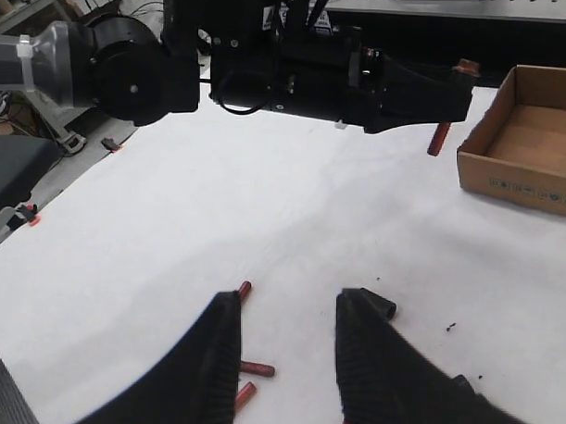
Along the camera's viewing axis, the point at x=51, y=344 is 530 millimeters out.
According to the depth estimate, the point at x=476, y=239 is 432 millimeters from the camera.
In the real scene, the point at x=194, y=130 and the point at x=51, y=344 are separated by 363 millimeters, point to point.
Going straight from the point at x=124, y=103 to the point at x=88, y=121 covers 2302 millimeters.
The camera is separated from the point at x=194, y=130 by 723 millimeters.
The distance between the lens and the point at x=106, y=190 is 698 millimeters.
